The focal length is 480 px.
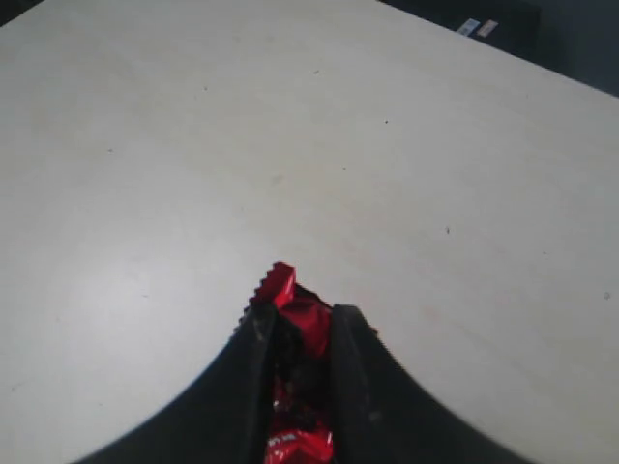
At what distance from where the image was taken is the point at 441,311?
260 mm

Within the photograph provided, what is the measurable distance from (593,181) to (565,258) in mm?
57

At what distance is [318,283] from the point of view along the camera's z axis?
0.925ft

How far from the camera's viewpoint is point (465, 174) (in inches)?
11.98

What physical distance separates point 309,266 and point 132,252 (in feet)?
0.398

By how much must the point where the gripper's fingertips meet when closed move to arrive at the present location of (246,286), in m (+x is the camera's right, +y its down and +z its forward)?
(-0.037, 0.014, 0.169)

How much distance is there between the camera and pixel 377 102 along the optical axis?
1.155 ft

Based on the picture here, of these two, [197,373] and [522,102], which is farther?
[522,102]

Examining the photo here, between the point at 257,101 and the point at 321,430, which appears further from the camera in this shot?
the point at 257,101

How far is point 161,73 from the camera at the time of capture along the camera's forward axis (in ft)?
1.368

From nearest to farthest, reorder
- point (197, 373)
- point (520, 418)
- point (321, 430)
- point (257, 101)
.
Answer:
1. point (321, 430)
2. point (520, 418)
3. point (197, 373)
4. point (257, 101)

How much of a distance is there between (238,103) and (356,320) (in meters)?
0.301

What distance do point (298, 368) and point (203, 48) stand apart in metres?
0.379

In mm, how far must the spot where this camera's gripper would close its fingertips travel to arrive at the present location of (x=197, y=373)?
168

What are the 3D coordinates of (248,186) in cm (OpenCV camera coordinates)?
(-4.2, -1.8, 33.2)

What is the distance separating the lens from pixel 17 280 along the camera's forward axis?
0.323 metres

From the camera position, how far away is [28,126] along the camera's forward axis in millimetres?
411

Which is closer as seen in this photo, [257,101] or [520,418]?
[520,418]

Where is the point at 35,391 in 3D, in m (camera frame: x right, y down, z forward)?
(-0.157, 0.103, 0.277)

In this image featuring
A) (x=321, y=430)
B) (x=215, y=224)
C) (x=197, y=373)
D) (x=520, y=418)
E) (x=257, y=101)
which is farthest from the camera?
(x=257, y=101)

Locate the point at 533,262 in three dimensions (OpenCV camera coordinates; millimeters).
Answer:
(125, 28, 266)

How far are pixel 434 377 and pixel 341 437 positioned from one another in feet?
0.532

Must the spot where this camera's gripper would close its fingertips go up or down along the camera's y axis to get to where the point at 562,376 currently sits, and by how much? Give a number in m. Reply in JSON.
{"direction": "down", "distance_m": 0.048}

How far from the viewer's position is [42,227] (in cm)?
34.5

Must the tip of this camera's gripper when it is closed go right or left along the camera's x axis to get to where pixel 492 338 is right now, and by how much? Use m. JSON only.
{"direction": "right", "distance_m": 0.096}

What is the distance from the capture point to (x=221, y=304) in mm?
286

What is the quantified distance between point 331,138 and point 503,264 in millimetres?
144
